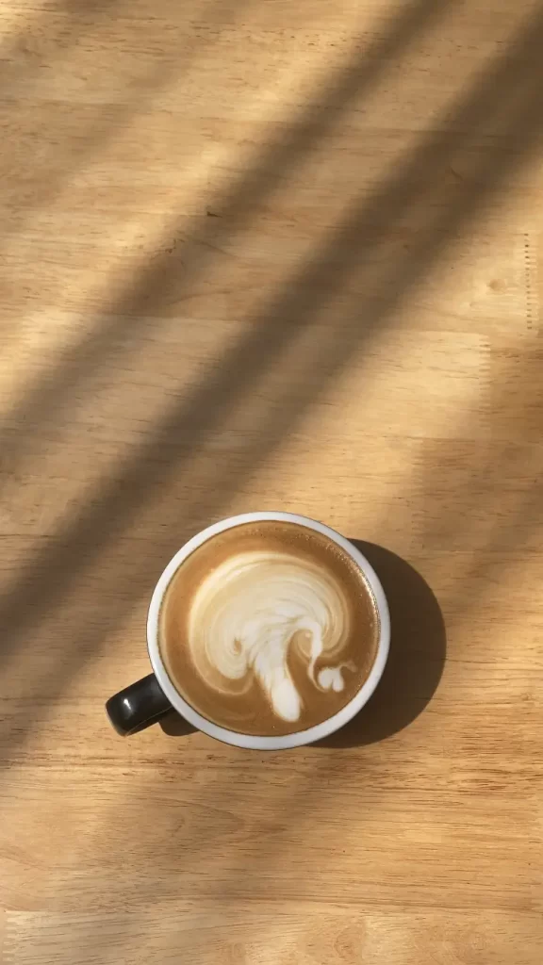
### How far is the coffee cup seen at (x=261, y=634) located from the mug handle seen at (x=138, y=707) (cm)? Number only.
5.8

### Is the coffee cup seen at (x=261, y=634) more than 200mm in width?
No

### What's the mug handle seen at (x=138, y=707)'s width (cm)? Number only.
2.5

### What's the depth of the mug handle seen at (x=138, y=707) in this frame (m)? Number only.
0.533

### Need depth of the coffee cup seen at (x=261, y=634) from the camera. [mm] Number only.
542

